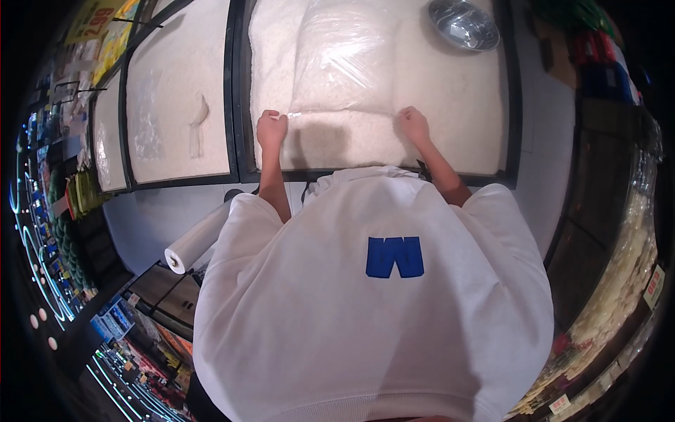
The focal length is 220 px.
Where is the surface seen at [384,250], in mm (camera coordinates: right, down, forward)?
(40, 35, 202)

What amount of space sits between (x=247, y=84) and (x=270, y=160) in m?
0.290

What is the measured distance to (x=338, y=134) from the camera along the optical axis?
51.3 centimetres

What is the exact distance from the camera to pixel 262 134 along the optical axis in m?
0.435

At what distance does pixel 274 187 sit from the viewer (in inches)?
16.41

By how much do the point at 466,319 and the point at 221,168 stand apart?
2.313ft

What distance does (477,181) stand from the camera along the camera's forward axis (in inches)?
22.46

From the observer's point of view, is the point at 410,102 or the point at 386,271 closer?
the point at 386,271

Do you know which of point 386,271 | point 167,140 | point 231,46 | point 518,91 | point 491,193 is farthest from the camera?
point 167,140

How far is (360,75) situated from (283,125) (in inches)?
8.37

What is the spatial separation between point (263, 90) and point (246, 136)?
140mm

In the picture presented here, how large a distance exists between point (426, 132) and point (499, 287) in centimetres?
39.4

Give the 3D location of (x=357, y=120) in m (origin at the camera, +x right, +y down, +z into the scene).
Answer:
(0.037, -0.238, 0.517)

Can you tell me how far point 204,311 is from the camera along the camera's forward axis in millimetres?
151

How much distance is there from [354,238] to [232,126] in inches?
19.85

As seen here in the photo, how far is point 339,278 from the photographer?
178mm

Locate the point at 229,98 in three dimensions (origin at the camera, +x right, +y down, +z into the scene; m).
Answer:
(-0.311, -0.316, 0.473)

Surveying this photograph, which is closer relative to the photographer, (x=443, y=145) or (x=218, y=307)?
(x=218, y=307)

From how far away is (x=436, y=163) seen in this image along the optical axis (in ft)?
1.332

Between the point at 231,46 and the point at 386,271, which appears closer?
the point at 386,271

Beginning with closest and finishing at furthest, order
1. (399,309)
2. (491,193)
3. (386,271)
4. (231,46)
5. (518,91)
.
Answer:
(399,309) → (386,271) → (491,193) → (518,91) → (231,46)

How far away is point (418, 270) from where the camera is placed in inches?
7.04

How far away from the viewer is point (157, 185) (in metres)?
0.580
